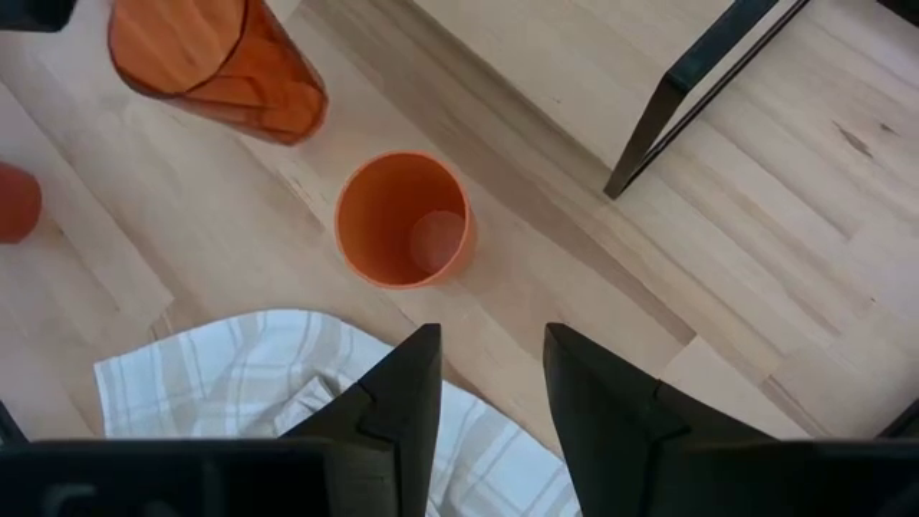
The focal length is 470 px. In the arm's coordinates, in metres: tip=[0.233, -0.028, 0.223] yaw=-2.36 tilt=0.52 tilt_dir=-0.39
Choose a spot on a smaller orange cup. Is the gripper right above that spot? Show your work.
Smaller orange cup: at (404, 213)
Where the gripper would land: (542, 324)
Offset right in the image ≈ -0.095 m
Offset up in the image ≈ 0.079 m
Image right, in the arm's axes = (cos(yaw), sin(yaw)) = (cos(-2.36), sin(-2.36)) = (-0.710, -0.704)
Image up, in the arm's axes = (-sin(yaw), cos(yaw)) = (0.704, -0.710)
Move = offset right × image right + offset up × image up = -0.095 × (-0.710, -0.704) + 0.079 × (0.704, -0.710) = (0.123, 0.011) m
Target = tip + move = (0.233, -0.028) + (0.123, 0.011) = (0.356, -0.017) m
Distance to move = √(0.123² + 0.011²) = 0.123 m
Lined up (within 0.02 m)? 0.123 ≥ 0.02, so no
